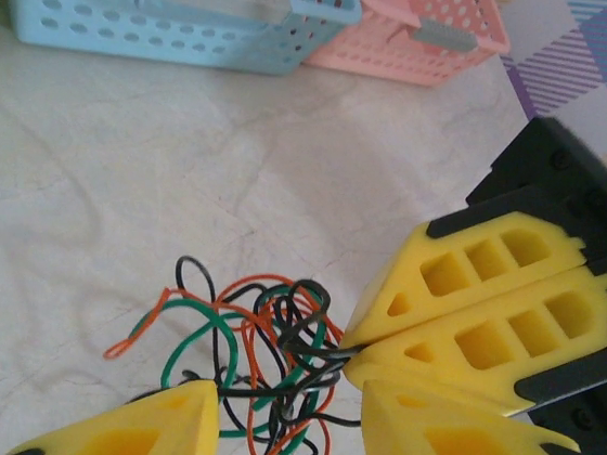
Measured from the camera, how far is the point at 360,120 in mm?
389

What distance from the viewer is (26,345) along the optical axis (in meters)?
0.196

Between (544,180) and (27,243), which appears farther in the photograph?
(27,243)

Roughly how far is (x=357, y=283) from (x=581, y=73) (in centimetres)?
50.7

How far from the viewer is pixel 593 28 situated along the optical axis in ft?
1.917

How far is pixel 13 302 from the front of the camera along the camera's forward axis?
19.8cm

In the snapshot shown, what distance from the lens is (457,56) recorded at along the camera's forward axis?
1.341ft

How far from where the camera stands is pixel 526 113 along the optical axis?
663 millimetres

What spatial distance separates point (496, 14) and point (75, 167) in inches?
16.13

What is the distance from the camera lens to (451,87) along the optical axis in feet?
1.643

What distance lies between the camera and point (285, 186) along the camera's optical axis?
31.7 centimetres

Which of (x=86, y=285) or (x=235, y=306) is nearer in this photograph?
(x=86, y=285)

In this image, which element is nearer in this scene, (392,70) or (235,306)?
(235,306)

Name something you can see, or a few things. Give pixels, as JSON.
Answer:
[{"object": "thin orange-green-black cable knot", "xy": [262, 384]}, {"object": "cables", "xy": [276, 349]}]

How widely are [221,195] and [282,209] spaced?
0.047 metres

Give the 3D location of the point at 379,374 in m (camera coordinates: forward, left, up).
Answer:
(0.098, -0.018, -0.034)

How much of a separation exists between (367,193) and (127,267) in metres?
0.208

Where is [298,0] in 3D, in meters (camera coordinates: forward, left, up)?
(0.257, 0.003, 0.135)
